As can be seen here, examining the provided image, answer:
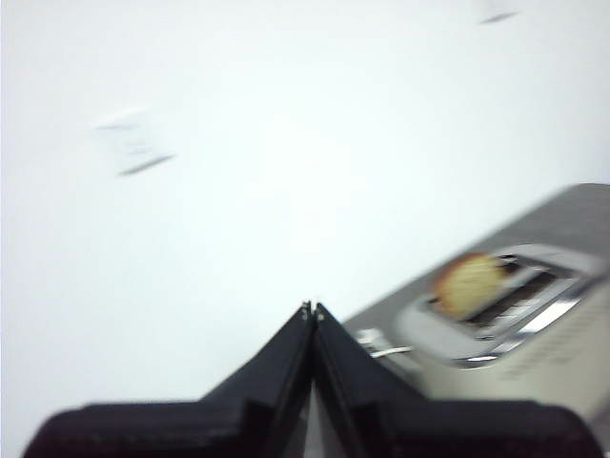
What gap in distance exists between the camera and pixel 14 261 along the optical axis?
705mm

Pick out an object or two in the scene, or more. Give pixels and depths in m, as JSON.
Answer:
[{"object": "toaster", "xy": [518, 329], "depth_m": 0.476}]

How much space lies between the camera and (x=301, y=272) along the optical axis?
912 mm

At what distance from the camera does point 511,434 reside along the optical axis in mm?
52

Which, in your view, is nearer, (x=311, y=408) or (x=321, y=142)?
(x=311, y=408)

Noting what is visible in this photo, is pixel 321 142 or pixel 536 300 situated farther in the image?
pixel 321 142

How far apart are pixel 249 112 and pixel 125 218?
0.294m

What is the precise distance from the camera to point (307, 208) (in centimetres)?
89.4

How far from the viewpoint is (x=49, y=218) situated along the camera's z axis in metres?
0.715

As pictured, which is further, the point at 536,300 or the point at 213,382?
the point at 213,382

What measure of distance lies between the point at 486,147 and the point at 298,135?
48.7 centimetres

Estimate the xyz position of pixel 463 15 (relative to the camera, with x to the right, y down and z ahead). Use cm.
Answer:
(33.5, -47.3, 96.3)

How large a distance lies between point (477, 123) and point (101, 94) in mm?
800

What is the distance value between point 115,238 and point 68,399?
11.83 inches

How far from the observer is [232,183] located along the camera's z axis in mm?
823

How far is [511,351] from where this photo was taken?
0.462 metres

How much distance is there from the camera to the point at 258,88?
0.814 metres

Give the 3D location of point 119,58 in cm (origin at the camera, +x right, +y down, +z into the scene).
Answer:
(-31.6, -28.1, 71.6)
